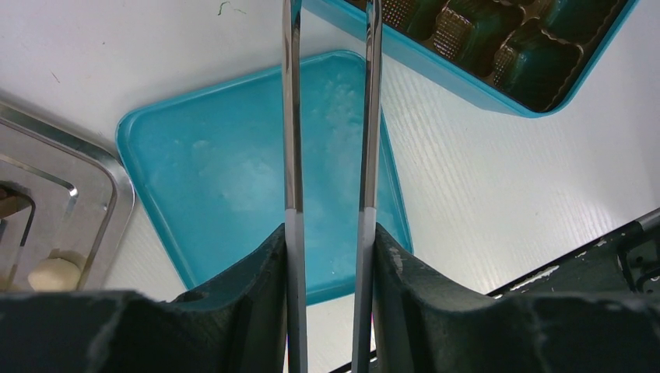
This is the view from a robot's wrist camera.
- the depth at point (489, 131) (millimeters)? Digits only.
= 258
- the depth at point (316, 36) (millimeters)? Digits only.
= 229
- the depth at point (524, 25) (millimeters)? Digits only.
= 230
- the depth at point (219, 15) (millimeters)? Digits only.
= 221
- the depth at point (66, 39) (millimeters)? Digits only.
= 219
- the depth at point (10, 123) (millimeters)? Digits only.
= 230
